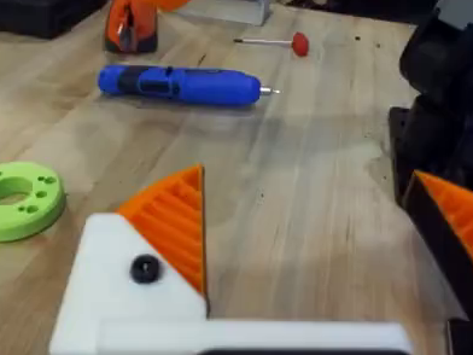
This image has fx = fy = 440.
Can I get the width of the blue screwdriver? 0.042 m.
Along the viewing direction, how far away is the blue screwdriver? 0.540 m.
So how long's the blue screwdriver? 0.202 m.
